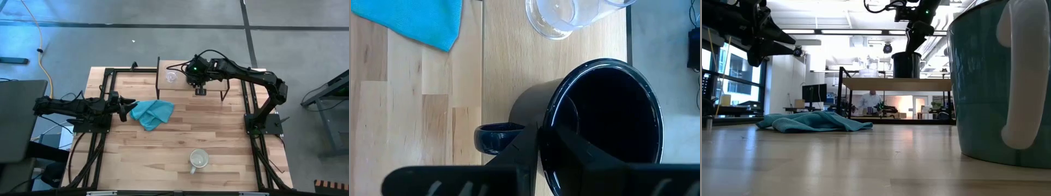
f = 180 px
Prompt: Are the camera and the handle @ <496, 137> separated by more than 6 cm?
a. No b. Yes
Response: b. Yes

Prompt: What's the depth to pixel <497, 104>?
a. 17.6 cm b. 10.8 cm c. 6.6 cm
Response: a. 17.6 cm

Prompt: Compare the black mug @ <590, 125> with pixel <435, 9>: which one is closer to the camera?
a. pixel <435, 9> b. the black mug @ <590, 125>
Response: b. the black mug @ <590, 125>

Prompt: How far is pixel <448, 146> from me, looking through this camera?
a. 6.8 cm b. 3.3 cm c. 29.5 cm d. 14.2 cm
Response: c. 29.5 cm

